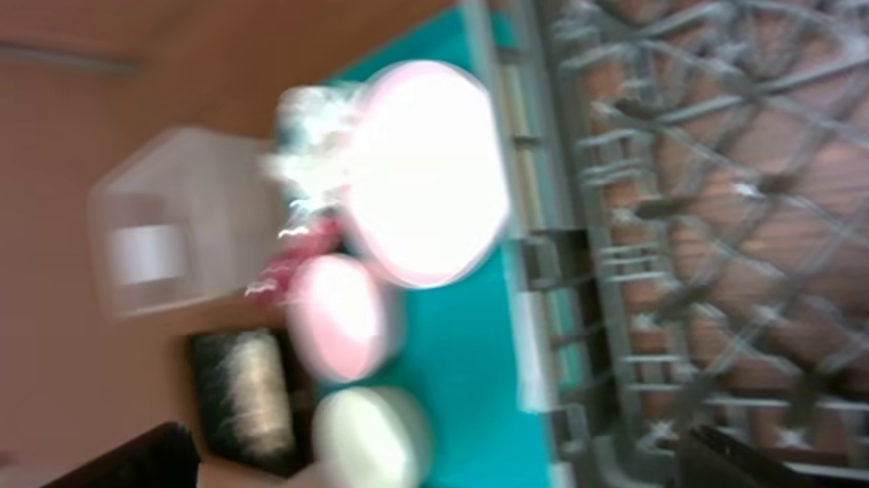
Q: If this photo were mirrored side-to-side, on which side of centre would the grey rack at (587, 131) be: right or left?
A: left
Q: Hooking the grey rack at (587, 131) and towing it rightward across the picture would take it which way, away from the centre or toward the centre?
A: away from the centre
